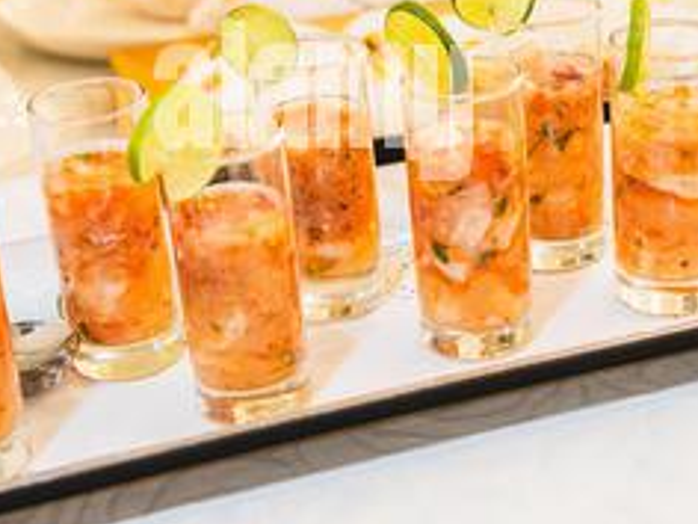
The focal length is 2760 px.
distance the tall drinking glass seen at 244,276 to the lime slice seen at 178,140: 49 mm
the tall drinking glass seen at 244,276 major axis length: 97 mm
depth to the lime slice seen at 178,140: 867 mm
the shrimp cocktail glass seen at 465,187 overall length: 113 mm
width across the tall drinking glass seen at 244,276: 38 mm
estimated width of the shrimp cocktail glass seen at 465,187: 38 mm
